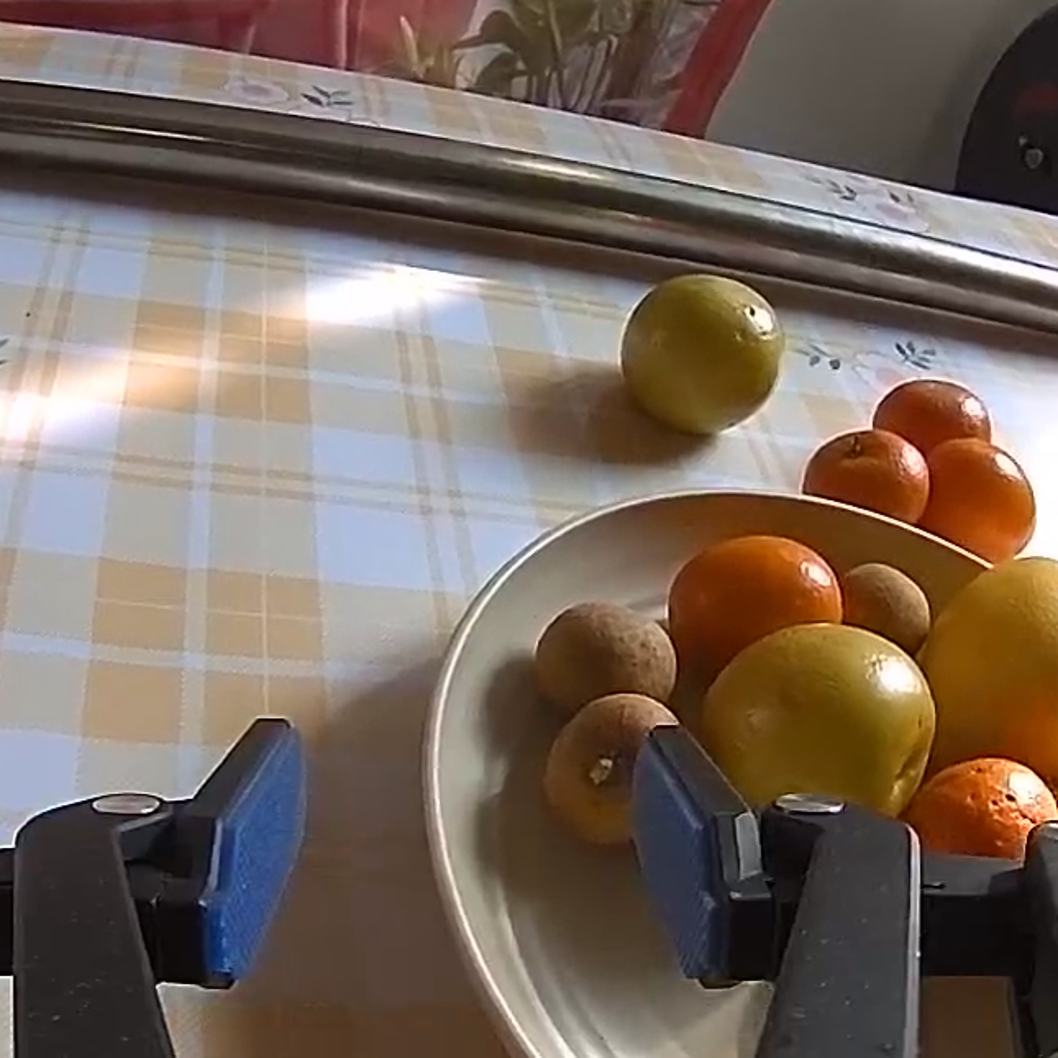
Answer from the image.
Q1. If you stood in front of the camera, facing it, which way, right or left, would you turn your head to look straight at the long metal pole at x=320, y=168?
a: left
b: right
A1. b

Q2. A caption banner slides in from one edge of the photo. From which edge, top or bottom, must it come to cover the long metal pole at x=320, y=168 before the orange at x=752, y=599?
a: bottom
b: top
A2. b

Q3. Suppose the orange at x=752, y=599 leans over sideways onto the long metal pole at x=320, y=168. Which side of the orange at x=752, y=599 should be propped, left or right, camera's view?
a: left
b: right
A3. a

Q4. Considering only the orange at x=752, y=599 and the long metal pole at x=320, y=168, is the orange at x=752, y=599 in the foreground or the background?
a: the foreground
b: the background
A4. a

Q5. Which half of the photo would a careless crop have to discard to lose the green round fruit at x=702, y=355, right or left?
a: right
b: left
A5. a

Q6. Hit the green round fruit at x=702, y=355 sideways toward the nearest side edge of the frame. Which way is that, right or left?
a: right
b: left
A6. a

